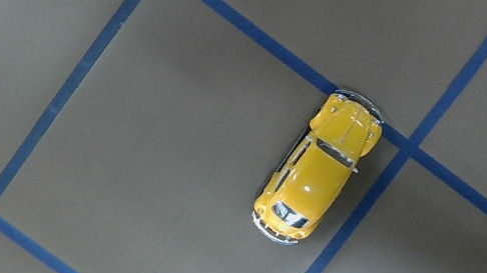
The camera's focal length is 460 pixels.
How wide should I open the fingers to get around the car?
4.7 centimetres.

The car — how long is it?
13.3 centimetres.

